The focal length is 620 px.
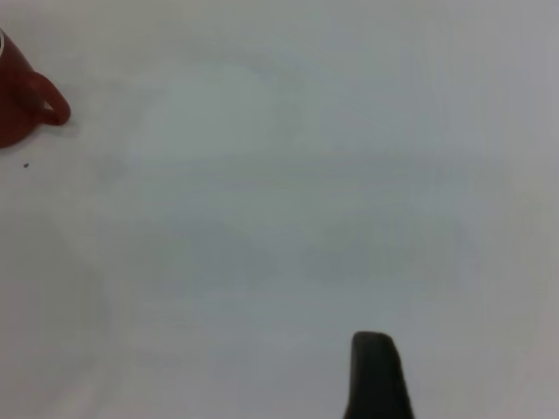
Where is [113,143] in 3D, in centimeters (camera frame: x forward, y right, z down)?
(57.7, -15.4, -6.2)

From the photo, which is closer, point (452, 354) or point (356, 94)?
point (452, 354)

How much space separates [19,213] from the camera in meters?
0.542

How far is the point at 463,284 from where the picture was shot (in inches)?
20.12

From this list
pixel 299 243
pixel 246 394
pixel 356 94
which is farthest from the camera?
pixel 356 94

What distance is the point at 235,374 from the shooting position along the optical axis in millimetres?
474

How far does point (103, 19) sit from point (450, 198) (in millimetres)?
399

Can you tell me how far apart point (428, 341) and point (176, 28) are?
40.1cm

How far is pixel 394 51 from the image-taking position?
0.632 meters

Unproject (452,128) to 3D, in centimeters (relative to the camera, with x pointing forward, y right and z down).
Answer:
(58.6, 16.1, -7.6)

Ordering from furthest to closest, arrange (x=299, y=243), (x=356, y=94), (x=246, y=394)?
1. (x=356, y=94)
2. (x=299, y=243)
3. (x=246, y=394)

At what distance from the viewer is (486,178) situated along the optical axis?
56.0 cm

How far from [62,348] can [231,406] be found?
0.139 m

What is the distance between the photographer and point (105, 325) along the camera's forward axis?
49.3cm

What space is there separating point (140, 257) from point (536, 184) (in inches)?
13.79

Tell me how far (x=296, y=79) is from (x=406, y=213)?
0.177m

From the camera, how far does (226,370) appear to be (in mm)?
476

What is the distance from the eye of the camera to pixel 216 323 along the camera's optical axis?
494 millimetres

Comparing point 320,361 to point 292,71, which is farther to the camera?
point 292,71

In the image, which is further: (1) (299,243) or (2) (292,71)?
(2) (292,71)

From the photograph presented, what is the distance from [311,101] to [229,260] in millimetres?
183

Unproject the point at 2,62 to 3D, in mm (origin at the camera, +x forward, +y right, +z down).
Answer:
(504, -225, -119)

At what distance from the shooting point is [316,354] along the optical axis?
0.482m
